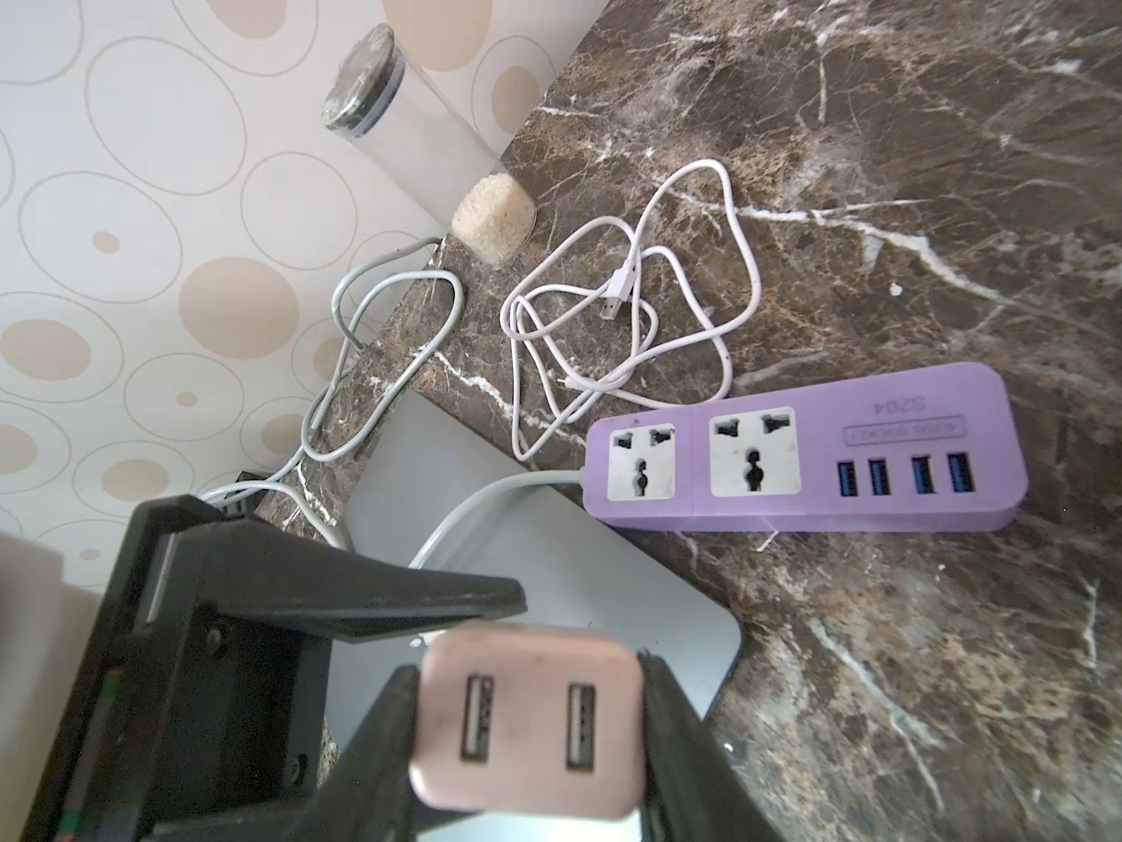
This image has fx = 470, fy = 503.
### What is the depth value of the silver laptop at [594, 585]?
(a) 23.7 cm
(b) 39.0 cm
a

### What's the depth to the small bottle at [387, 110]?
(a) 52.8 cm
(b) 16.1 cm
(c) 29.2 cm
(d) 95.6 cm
c

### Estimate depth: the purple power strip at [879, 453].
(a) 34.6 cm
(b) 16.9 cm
b

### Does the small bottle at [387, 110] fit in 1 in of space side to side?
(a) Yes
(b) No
b

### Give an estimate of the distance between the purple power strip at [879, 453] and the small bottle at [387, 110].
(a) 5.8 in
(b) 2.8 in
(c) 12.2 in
c

